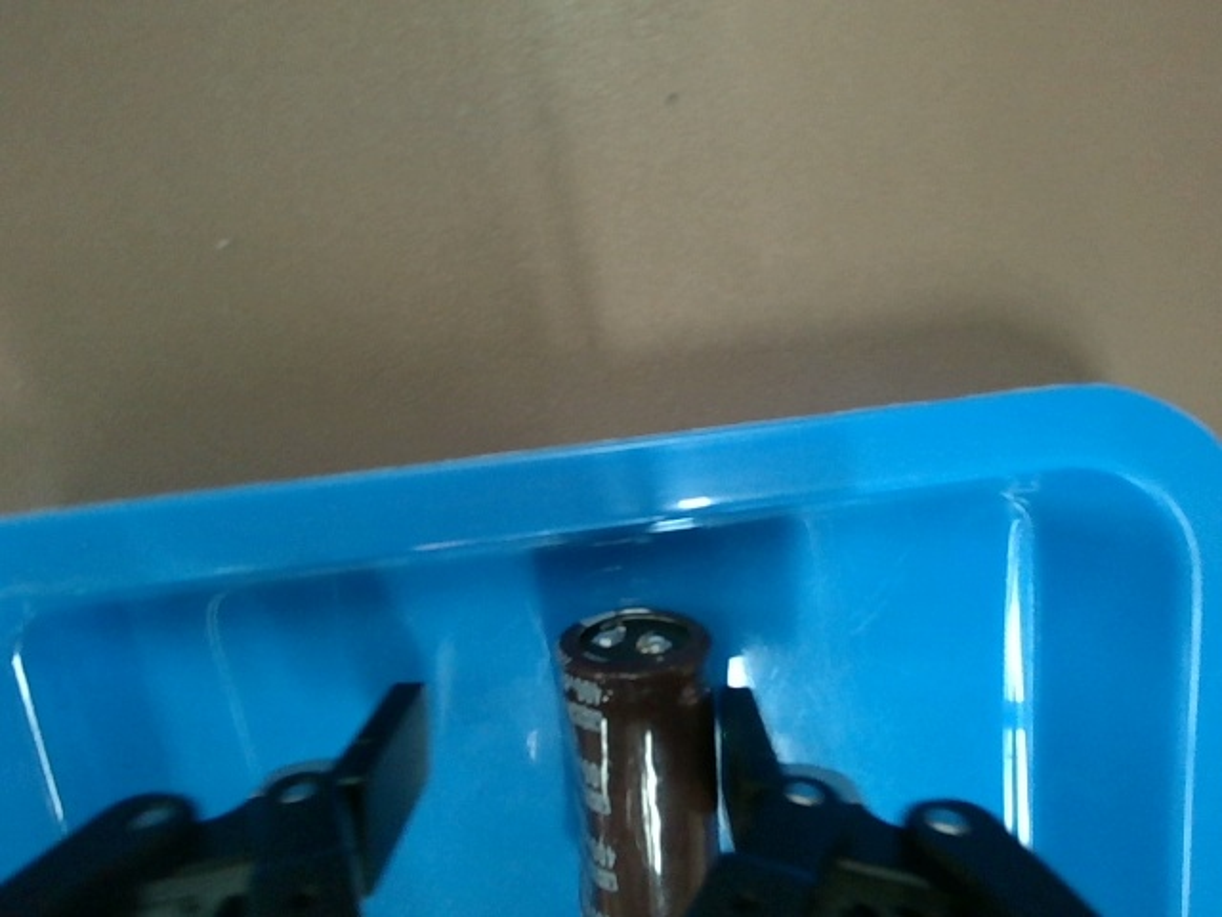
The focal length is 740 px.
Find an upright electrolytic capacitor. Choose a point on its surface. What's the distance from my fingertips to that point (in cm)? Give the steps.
Where the fingertips would meet: at (570, 746), depth ≈ 16.4 cm
Upright electrolytic capacitor: at (640, 755), depth ≈ 13.2 cm
Ahead = object depth - fingertip depth = 13.2 - 16.4 = -3.2 cm
Right of the fingertips ≈ 1.5 cm
Down from the fingertips ≈ -1.1 cm
Distance = √(ahead² + right² + down²) = √((-3.2)² + 1.5² + (-1.1)²) = 3.7 cm
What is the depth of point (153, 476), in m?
0.15
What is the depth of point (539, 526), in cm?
11.9
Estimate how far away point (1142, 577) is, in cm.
13.7
